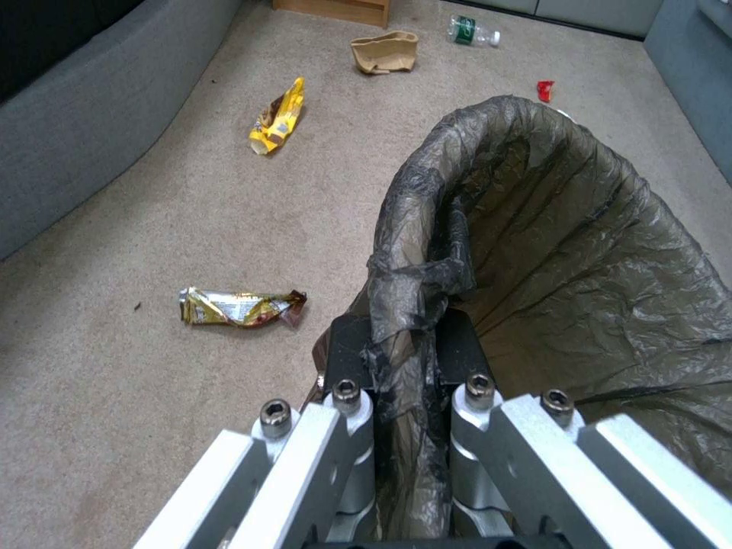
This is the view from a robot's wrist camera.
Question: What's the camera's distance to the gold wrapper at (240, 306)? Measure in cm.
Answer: around 56.3 centimetres

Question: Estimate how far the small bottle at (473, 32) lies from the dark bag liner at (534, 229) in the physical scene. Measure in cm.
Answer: around 115.5 centimetres

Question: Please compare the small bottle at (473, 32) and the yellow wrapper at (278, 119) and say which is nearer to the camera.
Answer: the yellow wrapper

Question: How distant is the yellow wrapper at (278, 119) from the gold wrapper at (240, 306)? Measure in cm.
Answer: around 40.5 centimetres

